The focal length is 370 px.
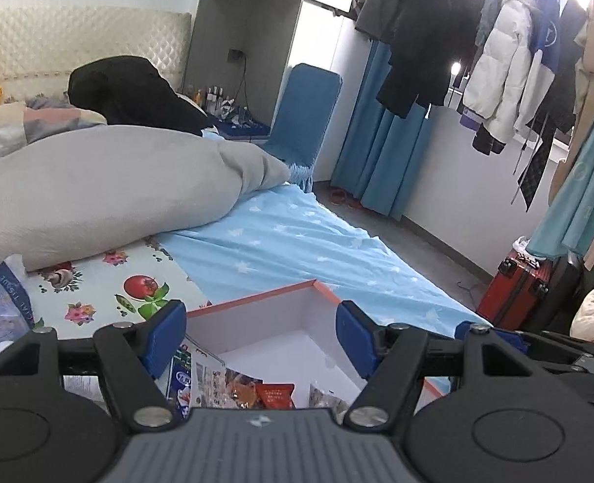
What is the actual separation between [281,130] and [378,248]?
1218 millimetres

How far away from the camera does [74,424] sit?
0.164 ft

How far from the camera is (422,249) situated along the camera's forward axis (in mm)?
2382

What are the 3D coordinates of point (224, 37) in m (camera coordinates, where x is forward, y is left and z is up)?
(1.970, 0.426, 1.251)

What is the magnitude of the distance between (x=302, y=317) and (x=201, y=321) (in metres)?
0.210

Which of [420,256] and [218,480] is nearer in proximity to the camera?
[218,480]

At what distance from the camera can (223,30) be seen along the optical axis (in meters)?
1.938

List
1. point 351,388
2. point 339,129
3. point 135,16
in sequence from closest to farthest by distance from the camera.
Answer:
1. point 351,388
2. point 135,16
3. point 339,129

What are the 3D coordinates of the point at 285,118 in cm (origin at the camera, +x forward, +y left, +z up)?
(198.4, 5.8, 69.1)

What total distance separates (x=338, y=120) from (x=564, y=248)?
1.778m

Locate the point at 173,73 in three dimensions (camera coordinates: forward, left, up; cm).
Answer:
(189.6, 71.0, 98.0)

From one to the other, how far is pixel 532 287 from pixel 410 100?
104.8cm

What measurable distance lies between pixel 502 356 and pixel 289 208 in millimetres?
1028

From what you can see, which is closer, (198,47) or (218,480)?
(218,480)

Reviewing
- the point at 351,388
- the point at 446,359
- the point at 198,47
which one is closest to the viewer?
the point at 446,359

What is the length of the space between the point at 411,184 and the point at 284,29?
1311 millimetres

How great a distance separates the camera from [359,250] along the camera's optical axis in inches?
39.67

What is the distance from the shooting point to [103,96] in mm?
1073

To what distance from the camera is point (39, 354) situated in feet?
0.232

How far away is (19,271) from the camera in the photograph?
44.7cm

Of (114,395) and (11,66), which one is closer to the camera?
(114,395)

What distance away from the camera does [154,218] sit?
2.511ft

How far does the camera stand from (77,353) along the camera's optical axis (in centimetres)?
8.0
